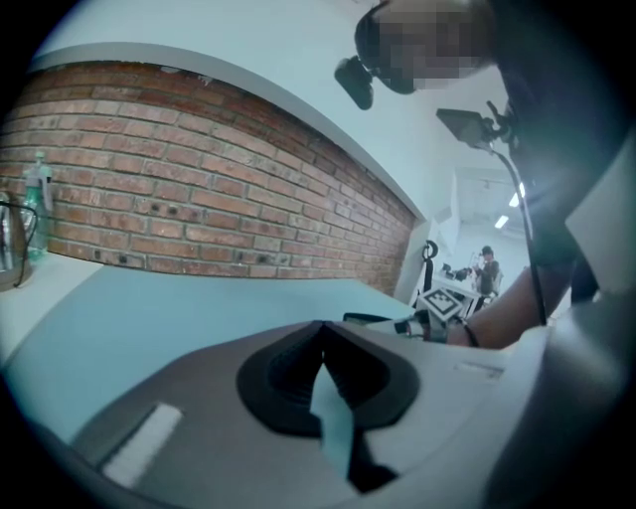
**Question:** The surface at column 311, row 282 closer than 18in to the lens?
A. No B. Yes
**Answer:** A.

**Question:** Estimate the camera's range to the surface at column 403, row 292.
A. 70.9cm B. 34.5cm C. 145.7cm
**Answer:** C.

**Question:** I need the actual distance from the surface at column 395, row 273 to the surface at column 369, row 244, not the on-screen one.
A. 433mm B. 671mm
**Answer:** B.

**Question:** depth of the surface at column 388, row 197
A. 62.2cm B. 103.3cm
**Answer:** B.

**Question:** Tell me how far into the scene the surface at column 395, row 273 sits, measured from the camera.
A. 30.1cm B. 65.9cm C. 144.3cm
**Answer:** C.

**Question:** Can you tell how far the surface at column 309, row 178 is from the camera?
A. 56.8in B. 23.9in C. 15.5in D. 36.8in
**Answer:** B.

